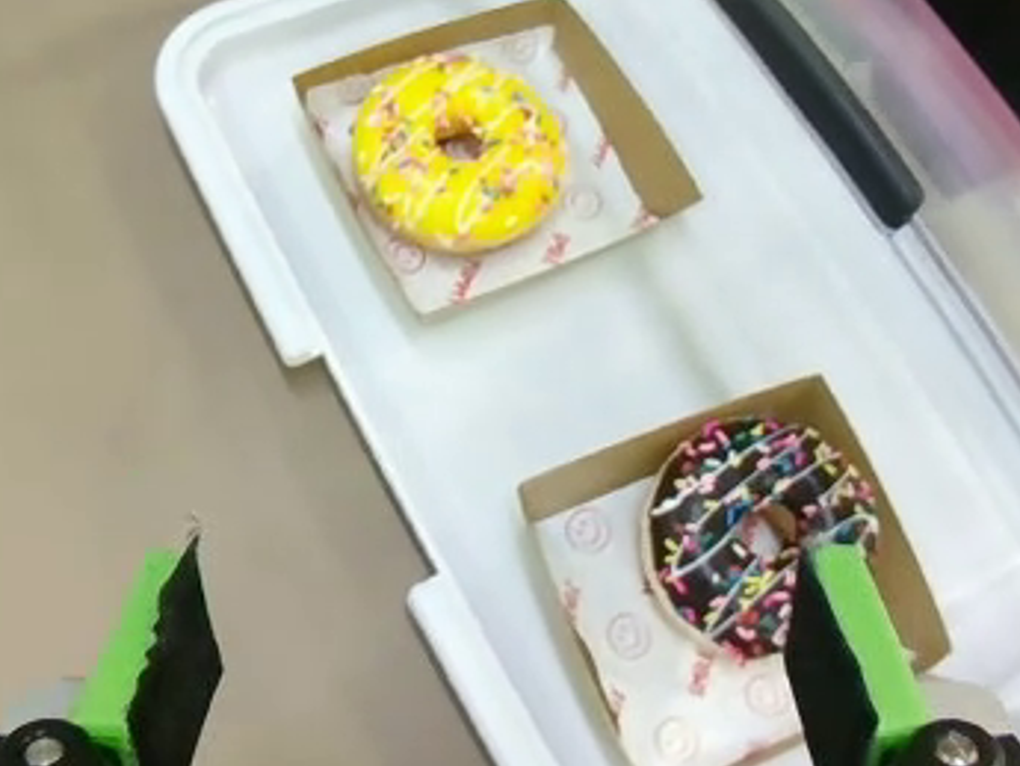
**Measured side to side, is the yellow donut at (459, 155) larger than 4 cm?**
yep

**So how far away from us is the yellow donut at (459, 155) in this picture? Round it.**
approx. 46 cm

